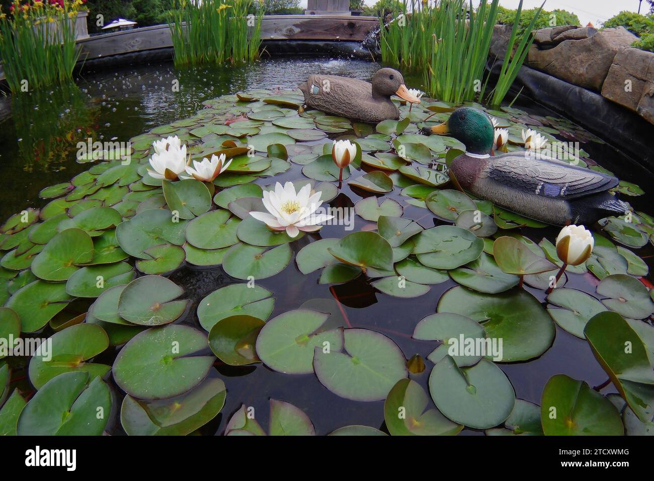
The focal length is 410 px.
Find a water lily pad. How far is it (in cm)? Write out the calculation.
Location: (505, 320)
Edge pixels: (445, 293), (553, 341)
Apparent span = √((553 - 445)² + (341 - 293)²) = 118 px
True span ≈ 15.9 cm
Distance = focal length × true span / apparent span = 410 × 15.9 / 118 = 55.2 cm
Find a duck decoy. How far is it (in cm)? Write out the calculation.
Location: (526, 176)
Edge pixels: (422, 129), (623, 213)
Apparent span = √((623 - 422)² + (213 - 129)²) = 218 px
True span ≈ 39.5 cm
Distance = focal length × true span / apparent span = 410 × 39.5 / 218 = 74.3 cm
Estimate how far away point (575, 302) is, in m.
0.58
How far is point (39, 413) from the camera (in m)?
0.45
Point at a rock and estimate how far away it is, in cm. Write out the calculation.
Location: (581, 57)
Edge pixels: (526, 65), (636, 38)
Apparent span = √((636 - 526)² + (65 - 38)²) = 113 px
True span ≈ 35.4 cm
Distance = focal length × true span / apparent span = 410 × 35.4 / 113 = 128.4 cm
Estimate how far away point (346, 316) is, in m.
0.57
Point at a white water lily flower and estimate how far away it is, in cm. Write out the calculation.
Location: (292, 209)
Edge pixels: (250, 212), (333, 216)
Apparent span = √((333 - 250)² + (216 - 212)²) = 83 px
True span ≈ 13.3 cm
Distance = focal length × true span / apparent span = 410 × 13.3 / 83 = 65.7 cm
